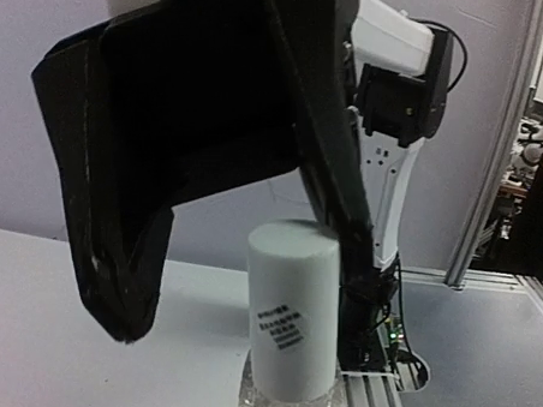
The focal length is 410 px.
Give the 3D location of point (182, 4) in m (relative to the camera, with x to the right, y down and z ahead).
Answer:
(-0.026, -0.058, 0.108)

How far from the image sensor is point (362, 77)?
45.2 cm

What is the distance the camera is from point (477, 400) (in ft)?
1.681

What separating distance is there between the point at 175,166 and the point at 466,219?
77.3 centimetres

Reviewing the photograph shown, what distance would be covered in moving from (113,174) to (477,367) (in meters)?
0.675

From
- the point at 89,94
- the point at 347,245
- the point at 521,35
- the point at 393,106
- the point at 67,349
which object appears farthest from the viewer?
the point at 521,35

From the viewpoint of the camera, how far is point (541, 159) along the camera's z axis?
1275 millimetres

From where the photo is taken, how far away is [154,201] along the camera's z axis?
12.7cm

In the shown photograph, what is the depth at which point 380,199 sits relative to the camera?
0.507 m

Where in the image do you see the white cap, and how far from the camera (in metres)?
(294, 304), 0.064 metres

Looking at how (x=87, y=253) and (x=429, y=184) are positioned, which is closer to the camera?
(x=87, y=253)

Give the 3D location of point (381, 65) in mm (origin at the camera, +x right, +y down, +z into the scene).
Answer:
(100, -128, 352)

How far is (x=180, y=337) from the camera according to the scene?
58.6cm

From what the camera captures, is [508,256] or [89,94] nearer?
[89,94]

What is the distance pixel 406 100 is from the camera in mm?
430

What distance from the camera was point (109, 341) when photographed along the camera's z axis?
549mm

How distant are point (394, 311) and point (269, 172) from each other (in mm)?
620
